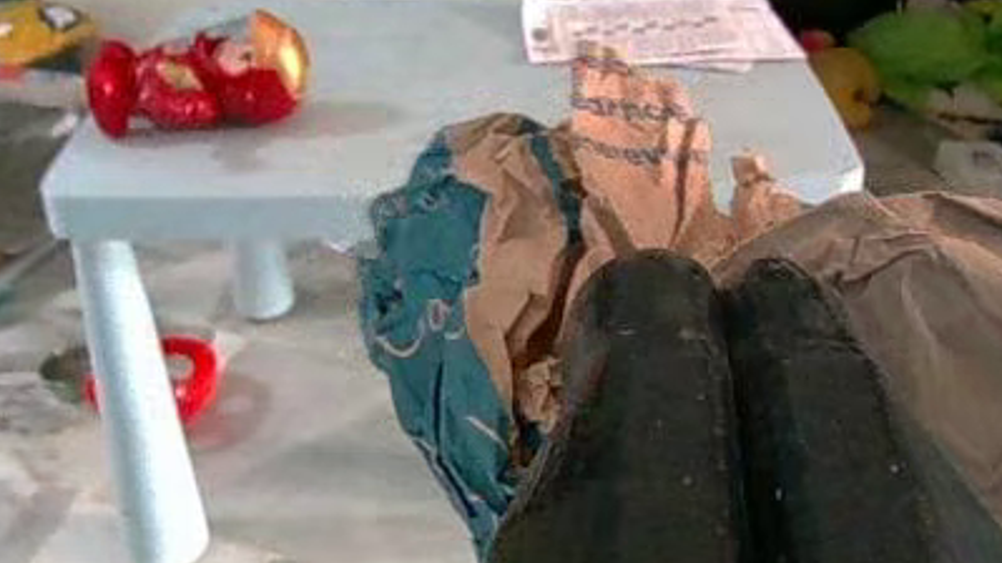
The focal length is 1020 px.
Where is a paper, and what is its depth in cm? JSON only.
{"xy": [724, 31], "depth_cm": 119.2}
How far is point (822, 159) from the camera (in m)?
0.942
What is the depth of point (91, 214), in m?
0.860
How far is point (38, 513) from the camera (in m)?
1.124
